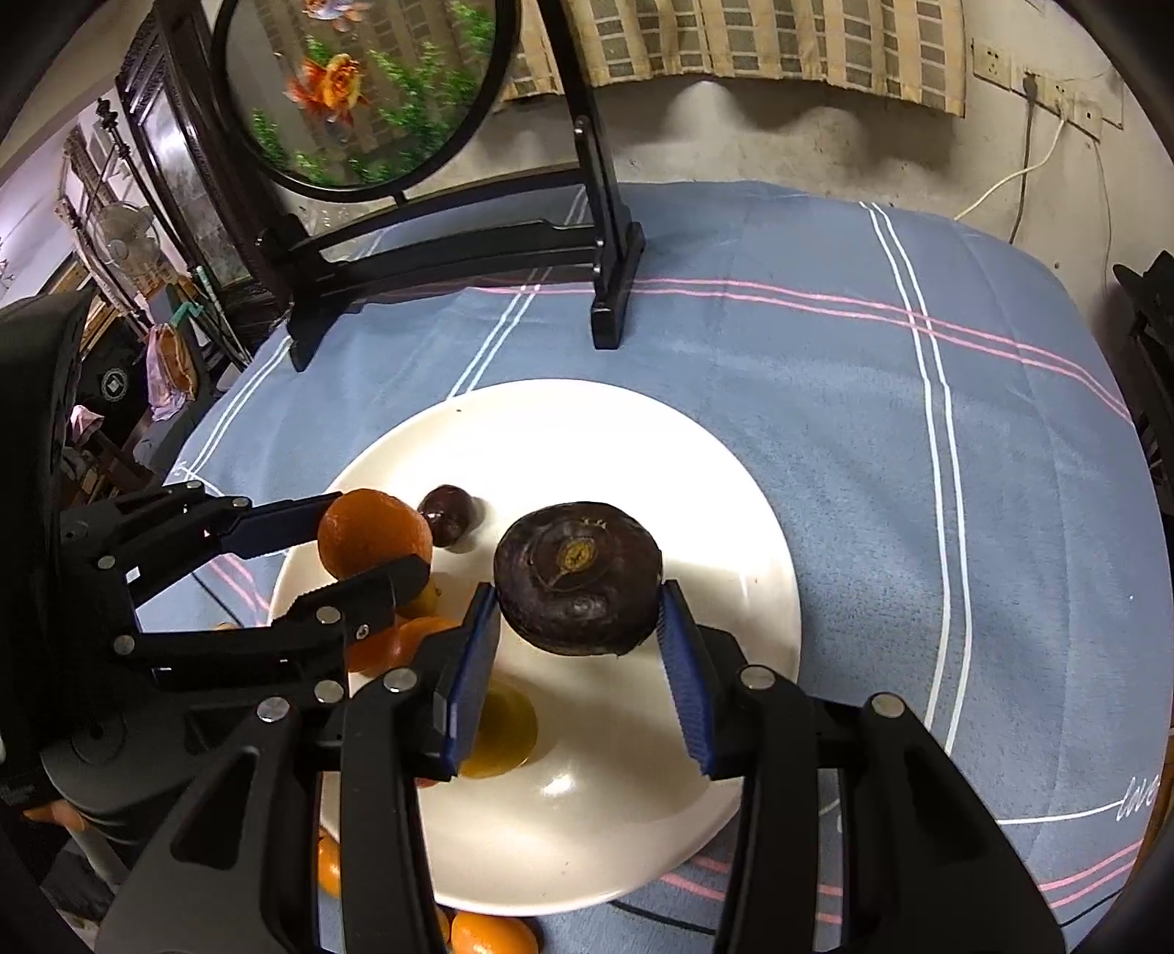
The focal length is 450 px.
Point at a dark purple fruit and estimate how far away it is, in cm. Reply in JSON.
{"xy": [446, 508], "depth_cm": 21.5}
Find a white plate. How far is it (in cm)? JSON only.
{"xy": [609, 806], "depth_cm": 14.1}
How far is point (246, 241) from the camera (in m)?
0.991
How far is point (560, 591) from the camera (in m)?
0.107
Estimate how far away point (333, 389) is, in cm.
34.8
